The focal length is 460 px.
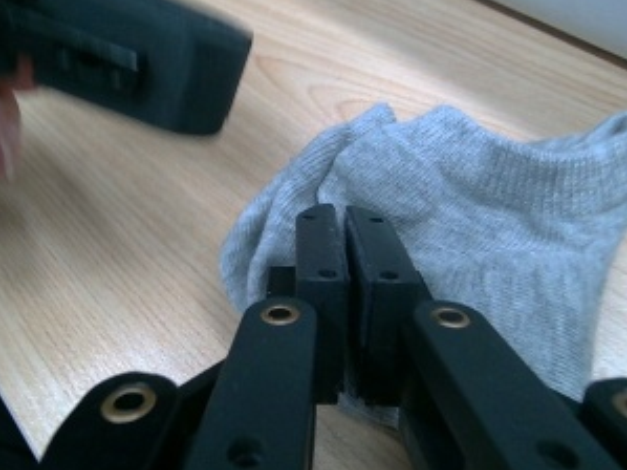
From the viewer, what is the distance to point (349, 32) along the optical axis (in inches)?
7.31

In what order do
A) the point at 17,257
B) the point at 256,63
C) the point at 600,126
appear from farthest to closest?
the point at 256,63, the point at 17,257, the point at 600,126

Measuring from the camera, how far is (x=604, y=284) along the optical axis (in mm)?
113

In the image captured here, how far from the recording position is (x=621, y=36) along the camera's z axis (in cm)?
14.7

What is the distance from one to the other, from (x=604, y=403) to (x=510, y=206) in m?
0.05

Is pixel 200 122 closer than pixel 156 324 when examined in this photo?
Yes

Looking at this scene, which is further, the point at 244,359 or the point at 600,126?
the point at 600,126

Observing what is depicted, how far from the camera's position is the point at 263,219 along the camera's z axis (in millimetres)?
107

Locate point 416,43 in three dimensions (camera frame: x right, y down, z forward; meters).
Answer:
(0.040, -0.075, 0.176)

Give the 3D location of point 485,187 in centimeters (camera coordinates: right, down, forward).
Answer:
(3.7, -1.0, 10.0)

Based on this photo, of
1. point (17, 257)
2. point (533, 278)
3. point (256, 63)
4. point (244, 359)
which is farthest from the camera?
point (256, 63)

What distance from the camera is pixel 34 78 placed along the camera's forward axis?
9.8cm

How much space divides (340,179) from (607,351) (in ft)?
0.24

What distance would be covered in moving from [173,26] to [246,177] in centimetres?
6.7

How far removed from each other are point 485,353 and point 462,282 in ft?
0.11

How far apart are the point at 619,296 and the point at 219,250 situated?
108 mm

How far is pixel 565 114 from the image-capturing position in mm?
148

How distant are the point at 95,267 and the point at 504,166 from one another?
12.0cm

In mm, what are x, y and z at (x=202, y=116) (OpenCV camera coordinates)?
(-25, -27, 101)

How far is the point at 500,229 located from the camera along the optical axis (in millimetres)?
100

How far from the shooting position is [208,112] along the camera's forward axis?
10.1 cm

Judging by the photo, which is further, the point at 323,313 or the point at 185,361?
the point at 185,361

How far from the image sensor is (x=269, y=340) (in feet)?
0.20
